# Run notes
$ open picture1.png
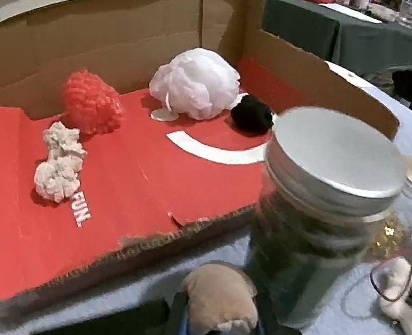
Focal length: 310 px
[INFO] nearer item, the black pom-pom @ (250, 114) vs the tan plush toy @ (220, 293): the tan plush toy
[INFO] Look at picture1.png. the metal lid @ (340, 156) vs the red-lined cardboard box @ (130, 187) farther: the red-lined cardboard box
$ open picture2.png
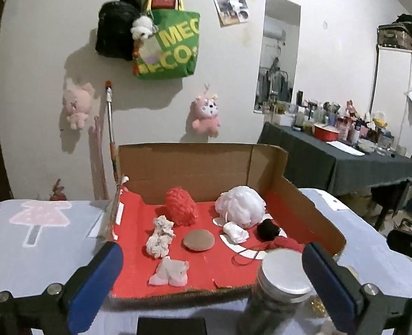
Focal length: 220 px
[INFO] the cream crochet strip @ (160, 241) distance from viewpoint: 33cm
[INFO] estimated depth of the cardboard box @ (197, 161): 46cm
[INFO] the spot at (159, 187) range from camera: 46cm
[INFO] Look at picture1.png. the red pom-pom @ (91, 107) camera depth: 29cm
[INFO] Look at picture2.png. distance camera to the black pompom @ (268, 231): 38cm
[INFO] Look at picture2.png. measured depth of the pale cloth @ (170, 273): 28cm
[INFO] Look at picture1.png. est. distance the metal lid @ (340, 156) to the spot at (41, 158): 28cm
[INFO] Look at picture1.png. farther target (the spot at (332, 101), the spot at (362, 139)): the spot at (332, 101)
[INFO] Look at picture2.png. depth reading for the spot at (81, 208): 42cm
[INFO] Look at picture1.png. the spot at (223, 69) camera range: 33cm
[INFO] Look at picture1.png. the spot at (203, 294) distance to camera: 12cm
